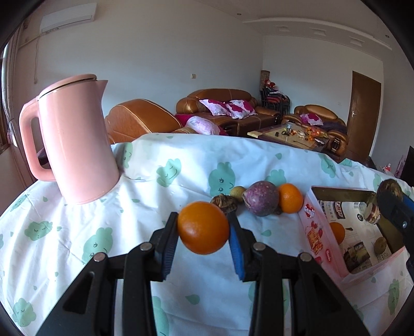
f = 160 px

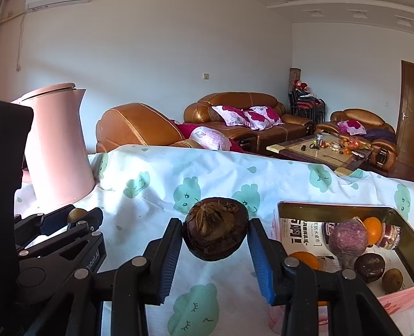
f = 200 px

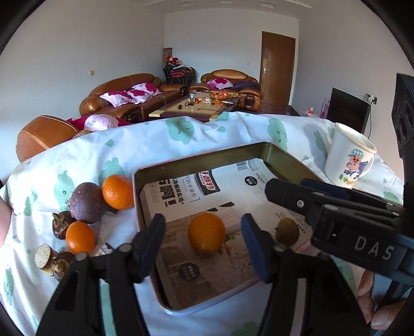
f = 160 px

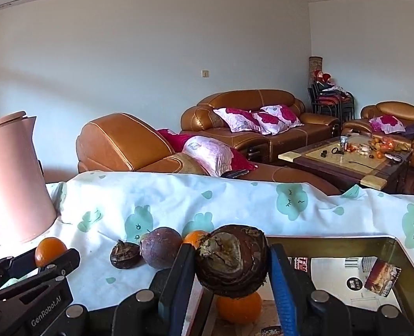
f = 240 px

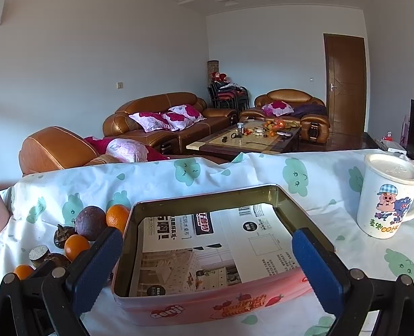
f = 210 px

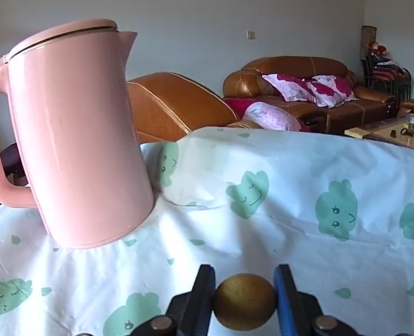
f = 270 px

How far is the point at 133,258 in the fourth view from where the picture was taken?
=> 0.27m.
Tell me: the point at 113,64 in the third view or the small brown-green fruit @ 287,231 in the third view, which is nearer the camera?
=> The small brown-green fruit @ 287,231 in the third view.
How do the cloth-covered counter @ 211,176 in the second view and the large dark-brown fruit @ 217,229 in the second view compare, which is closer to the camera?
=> The large dark-brown fruit.
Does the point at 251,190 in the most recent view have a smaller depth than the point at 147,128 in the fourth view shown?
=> Yes.
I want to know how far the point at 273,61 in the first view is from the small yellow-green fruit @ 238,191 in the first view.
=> 4.83m.
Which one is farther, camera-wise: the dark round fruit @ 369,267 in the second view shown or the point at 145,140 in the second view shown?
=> The point at 145,140 in the second view shown.
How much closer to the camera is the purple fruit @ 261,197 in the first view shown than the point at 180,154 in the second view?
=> 0.16m.
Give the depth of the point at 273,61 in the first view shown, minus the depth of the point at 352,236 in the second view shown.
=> 3.05m.
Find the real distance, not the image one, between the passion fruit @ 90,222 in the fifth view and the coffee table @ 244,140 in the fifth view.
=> 1.68m.
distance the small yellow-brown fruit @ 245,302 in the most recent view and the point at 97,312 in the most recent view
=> 0.14m.
